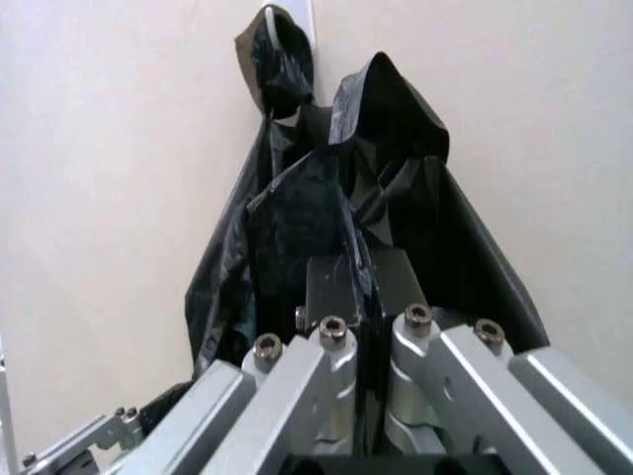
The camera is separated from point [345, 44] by 11.1 inches.
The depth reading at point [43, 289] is 17.5 inches.
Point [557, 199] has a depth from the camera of 9.3 inches.
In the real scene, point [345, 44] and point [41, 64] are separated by 15.6 inches, point to point.
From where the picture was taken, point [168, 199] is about 14.0 inches away.
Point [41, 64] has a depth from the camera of 15.9 inches.
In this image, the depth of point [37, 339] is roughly 18.1 inches.
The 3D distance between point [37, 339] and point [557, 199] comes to 25.2 inches.
